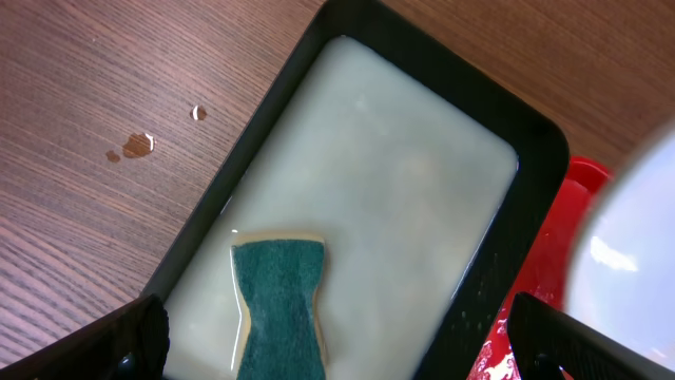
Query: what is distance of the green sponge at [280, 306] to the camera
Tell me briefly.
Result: The camera is 19.7 centimetres from the green sponge at [280, 306].
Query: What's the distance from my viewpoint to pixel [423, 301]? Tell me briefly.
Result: It's about 24.1 centimetres away.
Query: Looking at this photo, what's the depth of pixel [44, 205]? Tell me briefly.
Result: The camera is 20.5 centimetres from pixel [44, 205].
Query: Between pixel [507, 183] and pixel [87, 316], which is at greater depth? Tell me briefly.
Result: Farther: pixel [507, 183]
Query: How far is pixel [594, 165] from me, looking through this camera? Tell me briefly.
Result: I'd say 25.2 centimetres.
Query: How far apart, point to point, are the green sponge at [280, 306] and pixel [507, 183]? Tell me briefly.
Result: I'd say 18.6 centimetres.
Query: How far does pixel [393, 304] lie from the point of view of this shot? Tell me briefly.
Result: Its depth is about 23.7 centimetres.
